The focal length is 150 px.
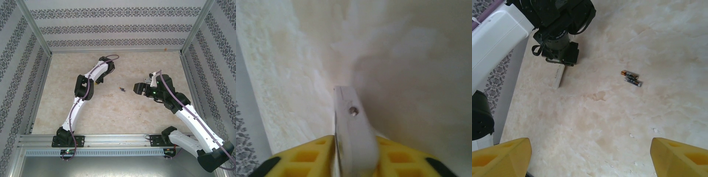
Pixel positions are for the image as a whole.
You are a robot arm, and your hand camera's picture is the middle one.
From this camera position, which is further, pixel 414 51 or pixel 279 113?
pixel 279 113

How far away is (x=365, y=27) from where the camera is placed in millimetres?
84

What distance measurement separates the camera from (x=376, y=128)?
0.103 meters

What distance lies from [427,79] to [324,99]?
95mm

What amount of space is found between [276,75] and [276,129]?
0.161 m

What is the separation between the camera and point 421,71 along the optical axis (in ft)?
0.228

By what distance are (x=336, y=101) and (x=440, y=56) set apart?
0.056 metres

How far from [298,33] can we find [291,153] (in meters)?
0.110

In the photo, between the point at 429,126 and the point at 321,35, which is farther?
the point at 321,35

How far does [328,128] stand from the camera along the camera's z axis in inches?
5.91

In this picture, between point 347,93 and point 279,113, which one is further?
point 279,113

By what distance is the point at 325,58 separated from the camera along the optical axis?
0.389ft

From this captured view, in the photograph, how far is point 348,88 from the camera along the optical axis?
94 mm

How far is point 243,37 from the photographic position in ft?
0.913

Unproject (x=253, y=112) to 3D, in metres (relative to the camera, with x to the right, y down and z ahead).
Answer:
(-0.300, 0.069, 0.441)

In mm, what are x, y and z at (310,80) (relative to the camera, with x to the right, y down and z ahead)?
(-42, -9, 146)

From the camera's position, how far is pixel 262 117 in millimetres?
384
